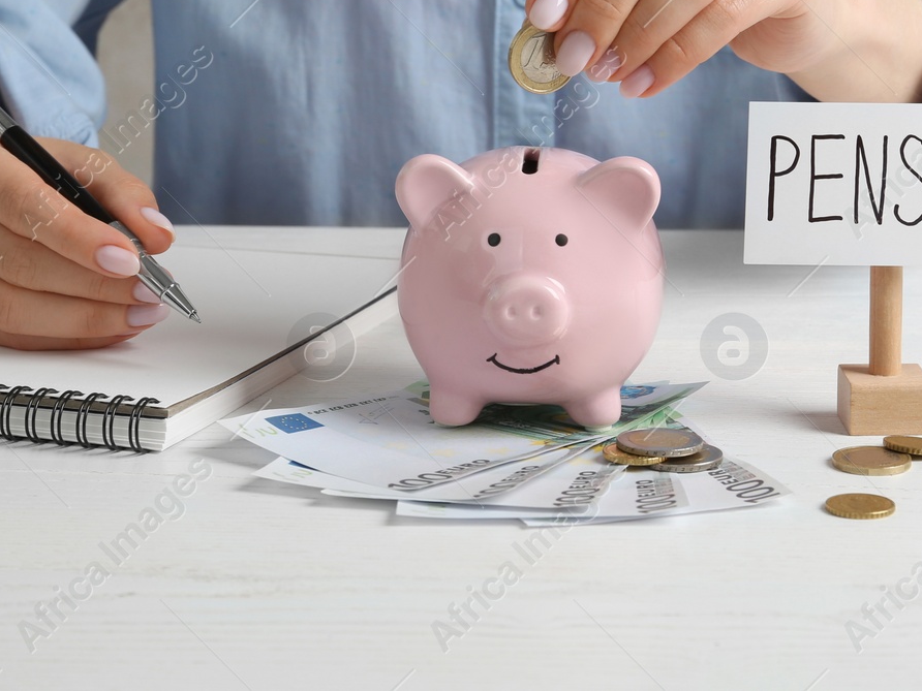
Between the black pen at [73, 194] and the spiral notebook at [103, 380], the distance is 0.092 m.
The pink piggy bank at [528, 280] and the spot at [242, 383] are 0.125 m apart.
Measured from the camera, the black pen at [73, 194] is 0.725 m away.
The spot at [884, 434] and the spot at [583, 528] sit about 0.126 m from each other.
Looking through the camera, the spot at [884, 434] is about 0.634 m away.
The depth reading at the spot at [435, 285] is 0.620 m.
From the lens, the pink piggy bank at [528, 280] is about 0.602 m away.
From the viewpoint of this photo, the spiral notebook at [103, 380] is 0.663 m away.
